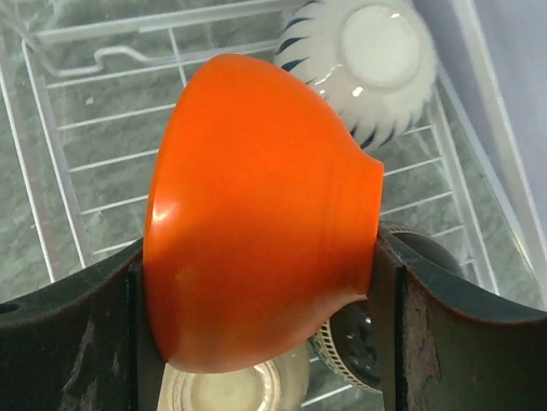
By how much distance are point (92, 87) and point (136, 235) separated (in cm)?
11.2

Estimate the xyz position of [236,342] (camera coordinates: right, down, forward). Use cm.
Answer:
(-1.0, 3.6, 11.4)

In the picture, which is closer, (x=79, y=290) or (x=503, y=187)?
(x=79, y=290)

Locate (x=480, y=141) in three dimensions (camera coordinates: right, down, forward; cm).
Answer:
(19.5, -6.1, 38.9)

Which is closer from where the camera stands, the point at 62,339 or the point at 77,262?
the point at 62,339

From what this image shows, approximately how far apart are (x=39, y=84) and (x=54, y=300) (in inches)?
8.94

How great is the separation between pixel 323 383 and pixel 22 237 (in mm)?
238

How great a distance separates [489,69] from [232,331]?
226mm

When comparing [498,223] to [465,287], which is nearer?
[465,287]

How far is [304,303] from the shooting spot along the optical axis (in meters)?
0.119

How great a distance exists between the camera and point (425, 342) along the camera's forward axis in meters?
0.089

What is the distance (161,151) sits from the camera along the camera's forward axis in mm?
107

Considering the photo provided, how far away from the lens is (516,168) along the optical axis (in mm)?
249

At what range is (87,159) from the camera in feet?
1.003

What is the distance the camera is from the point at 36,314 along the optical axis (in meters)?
0.069

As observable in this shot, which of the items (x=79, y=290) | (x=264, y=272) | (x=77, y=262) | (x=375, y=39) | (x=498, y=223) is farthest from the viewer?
(x=498, y=223)

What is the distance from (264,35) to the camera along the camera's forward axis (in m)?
0.335

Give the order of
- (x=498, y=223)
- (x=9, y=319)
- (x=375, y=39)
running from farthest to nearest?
(x=498, y=223), (x=375, y=39), (x=9, y=319)

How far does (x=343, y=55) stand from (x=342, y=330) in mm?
161

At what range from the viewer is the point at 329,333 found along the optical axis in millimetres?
253

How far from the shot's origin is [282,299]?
11.4 centimetres

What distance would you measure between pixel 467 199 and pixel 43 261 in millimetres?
302

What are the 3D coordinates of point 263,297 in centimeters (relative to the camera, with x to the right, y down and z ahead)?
(-0.3, 2.4, 11.2)
